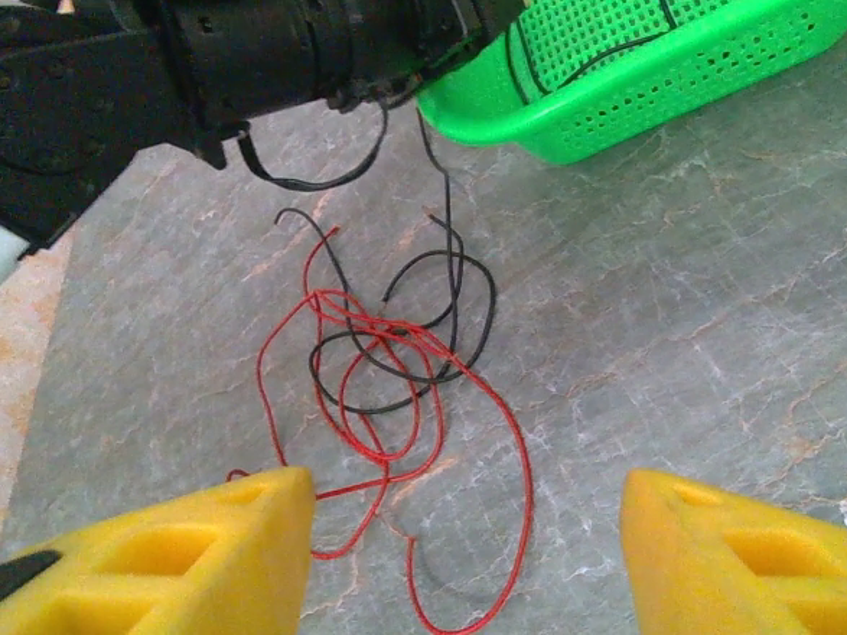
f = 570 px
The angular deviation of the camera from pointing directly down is 40 deg.
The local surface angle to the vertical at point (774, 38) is 13 deg.
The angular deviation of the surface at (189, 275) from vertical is 90 deg.
